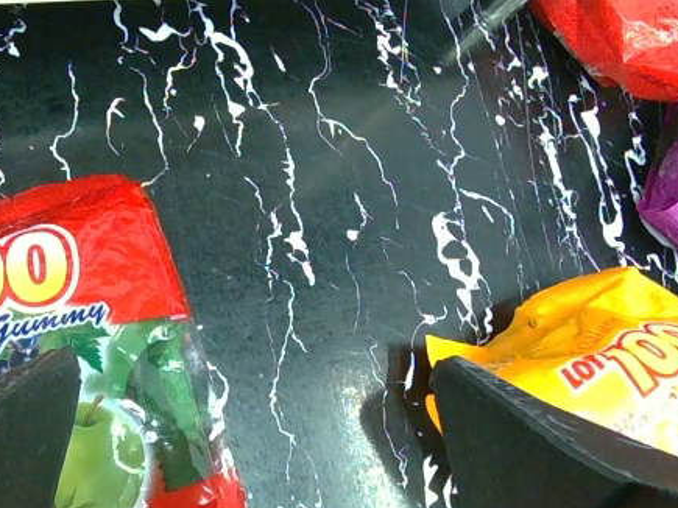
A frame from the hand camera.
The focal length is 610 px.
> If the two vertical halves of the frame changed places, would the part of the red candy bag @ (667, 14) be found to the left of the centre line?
yes
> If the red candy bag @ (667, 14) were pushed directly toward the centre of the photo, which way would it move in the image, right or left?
left
